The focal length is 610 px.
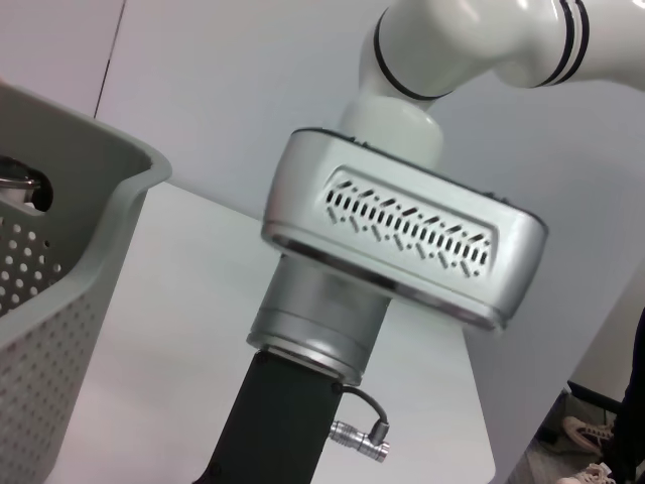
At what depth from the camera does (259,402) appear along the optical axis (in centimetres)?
28.4

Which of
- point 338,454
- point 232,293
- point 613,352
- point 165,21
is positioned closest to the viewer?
point 338,454

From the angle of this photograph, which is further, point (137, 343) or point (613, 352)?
point (613, 352)

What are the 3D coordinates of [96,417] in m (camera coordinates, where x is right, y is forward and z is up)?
(-0.141, 0.398, -0.111)

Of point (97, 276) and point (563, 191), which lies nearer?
point (97, 276)

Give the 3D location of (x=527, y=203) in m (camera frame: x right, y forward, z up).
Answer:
(0.281, 0.820, 0.057)

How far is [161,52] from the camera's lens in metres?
0.784

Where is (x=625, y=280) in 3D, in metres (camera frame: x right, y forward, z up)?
(0.426, 0.854, -0.048)

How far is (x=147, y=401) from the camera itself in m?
0.430

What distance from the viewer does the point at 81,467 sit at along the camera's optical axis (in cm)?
35.7

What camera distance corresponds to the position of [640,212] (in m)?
0.819

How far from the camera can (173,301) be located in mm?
568

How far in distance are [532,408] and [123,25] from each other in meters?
0.789

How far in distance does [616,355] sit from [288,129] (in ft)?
7.274

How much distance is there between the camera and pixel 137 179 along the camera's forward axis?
261 millimetres

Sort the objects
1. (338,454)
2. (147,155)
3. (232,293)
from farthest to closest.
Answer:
(232,293) → (338,454) → (147,155)

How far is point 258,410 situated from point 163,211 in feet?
1.704

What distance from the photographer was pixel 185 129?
0.825m

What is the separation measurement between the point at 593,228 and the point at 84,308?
0.734 metres

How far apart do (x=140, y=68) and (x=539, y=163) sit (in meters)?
0.528

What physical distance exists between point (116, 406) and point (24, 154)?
0.583 ft

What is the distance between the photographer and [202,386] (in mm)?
469

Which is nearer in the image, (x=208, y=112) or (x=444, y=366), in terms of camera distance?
(x=444, y=366)
